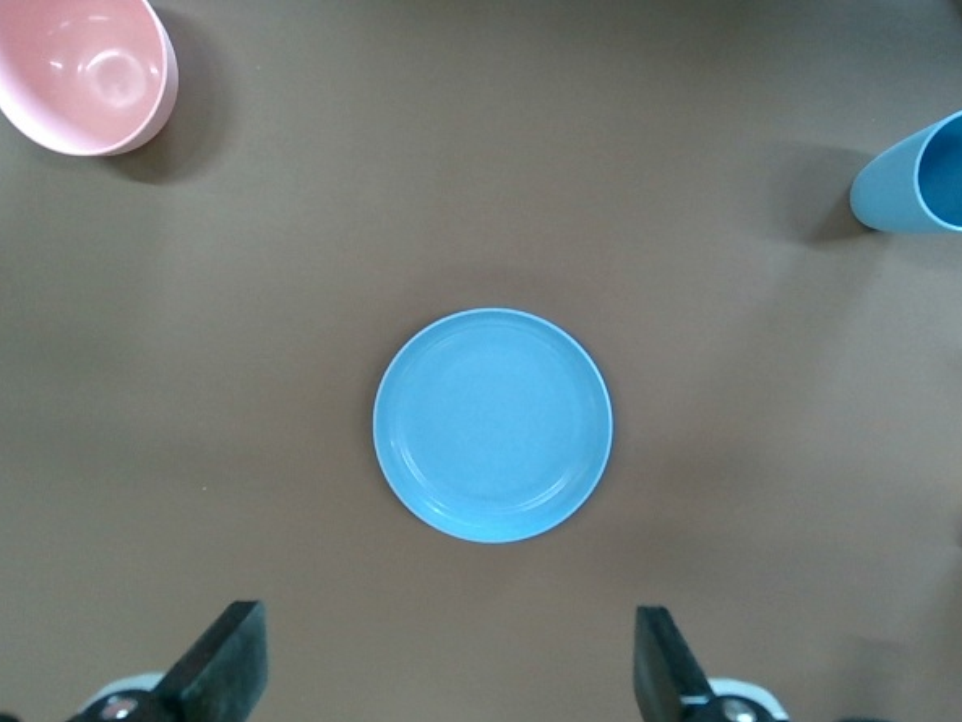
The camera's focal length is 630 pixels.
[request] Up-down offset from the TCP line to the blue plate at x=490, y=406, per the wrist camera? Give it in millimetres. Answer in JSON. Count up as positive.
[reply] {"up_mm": 4}
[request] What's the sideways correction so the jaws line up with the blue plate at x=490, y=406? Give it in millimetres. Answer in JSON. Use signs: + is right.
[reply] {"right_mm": 9}
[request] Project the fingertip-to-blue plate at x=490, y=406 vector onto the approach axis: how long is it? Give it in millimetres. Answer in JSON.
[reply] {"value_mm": 377}
